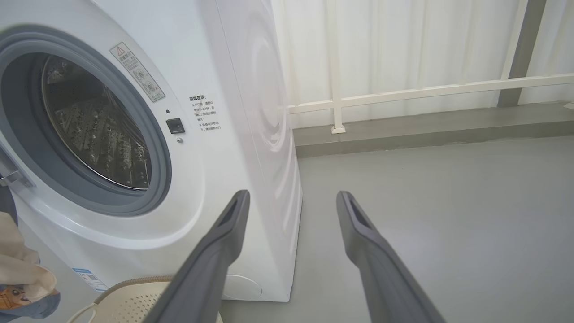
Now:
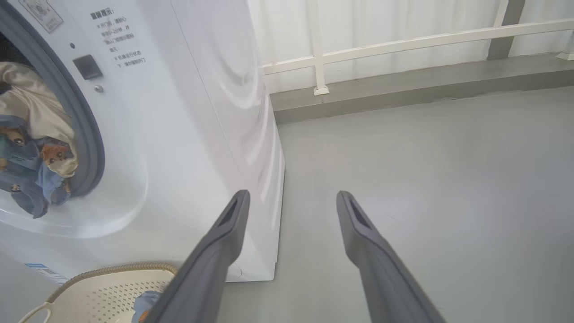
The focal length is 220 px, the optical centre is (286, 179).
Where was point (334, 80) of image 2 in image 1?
[351, 119]
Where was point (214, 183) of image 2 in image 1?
[252, 213]
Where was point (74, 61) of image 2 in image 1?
[166, 121]
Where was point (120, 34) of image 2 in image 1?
[207, 111]
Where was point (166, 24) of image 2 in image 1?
[236, 104]
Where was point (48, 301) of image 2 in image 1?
[95, 302]
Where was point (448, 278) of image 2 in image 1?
[450, 313]
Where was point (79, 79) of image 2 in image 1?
[166, 133]
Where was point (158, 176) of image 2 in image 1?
[210, 205]
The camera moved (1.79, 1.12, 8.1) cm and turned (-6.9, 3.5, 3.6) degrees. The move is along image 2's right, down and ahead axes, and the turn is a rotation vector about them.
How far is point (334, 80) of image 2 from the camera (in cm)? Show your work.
Match in image 1: (351, 119)
Lens distortion: small
With the camera's turn undone = (351, 119) rotated by (6.9, -3.5, -3.6) degrees = (334, 87)
Parallax in y = 87 - 80 = 7 px, too small to triangulate
Estimated depth ~ 118.9 cm
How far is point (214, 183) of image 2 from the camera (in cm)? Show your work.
Match in image 1: (252, 213)
Lens distortion: small
With the camera's turn undone = (252, 213) rotated by (6.9, -3.5, -3.6) degrees = (240, 189)
Parallax in x = 240 - 214 = 26 px
Pixels from centre = 240 - 286 = -46 px
Depth = (focal length * move right - pixels from centre * move ahead) / parallax = (220 * 1.79 - (-46) * 8.1) / 26 = (393.8 - (-372.6)) / 26 = 766.4 / 26 = 29.5 cm
